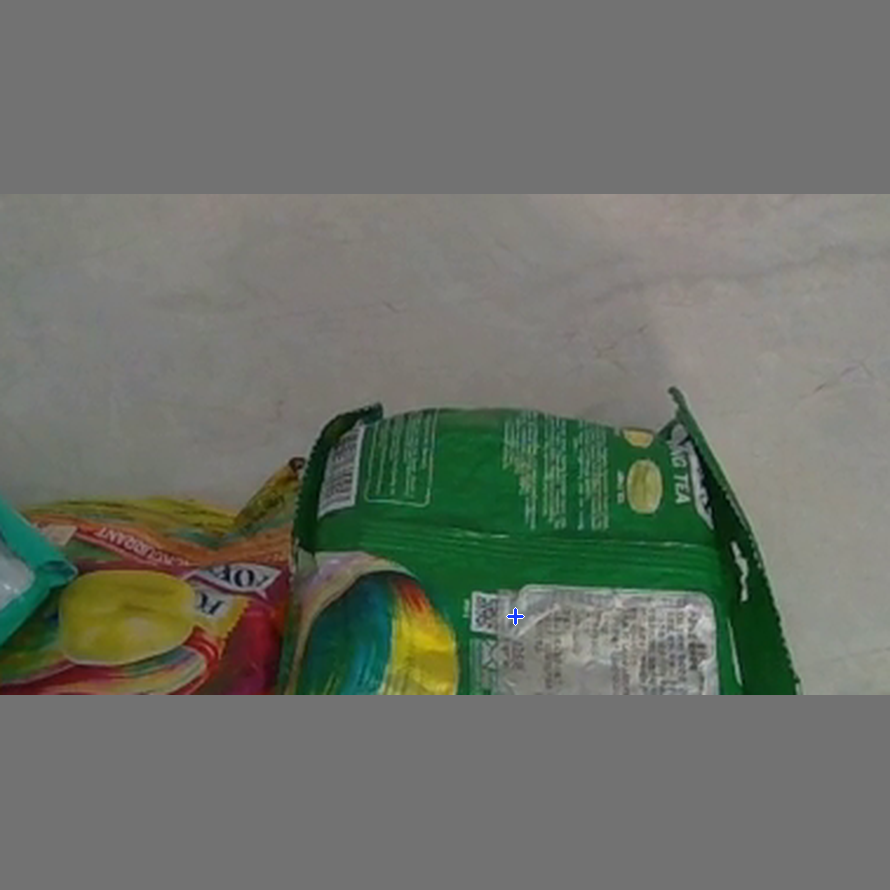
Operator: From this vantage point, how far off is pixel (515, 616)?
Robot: 0.277 m
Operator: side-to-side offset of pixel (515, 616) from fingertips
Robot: right: 0.023 m
